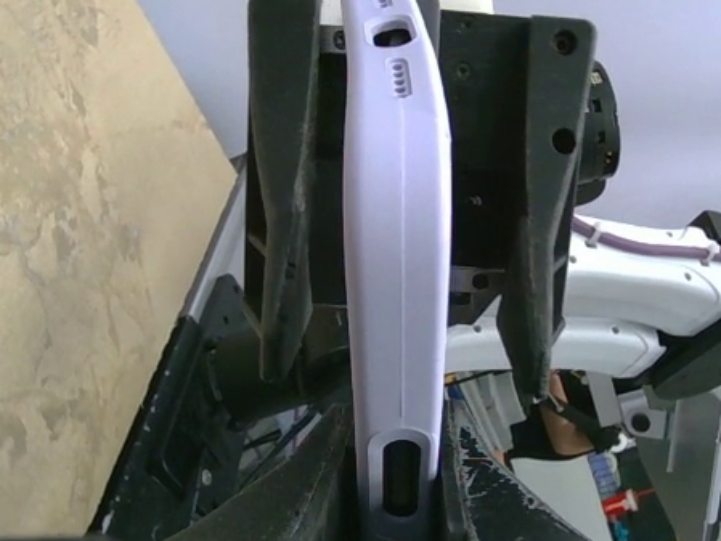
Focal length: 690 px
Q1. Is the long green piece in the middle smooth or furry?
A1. It's smooth, but pale white, not green

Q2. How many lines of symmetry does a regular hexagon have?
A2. A regular hexagon has six lines of symmetry.

Q3. Depth-wise, which is further back, the spot at (x=405, y=331) or the spot at (x=625, y=475)?
A3. the spot at (x=625, y=475)

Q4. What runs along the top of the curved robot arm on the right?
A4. A purplish cable

Q5. Give me the range from the camera to the spot near (x=395, y=227).
A5. 74 millimeters

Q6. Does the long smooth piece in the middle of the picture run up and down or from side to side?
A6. It runs up and down the picture.

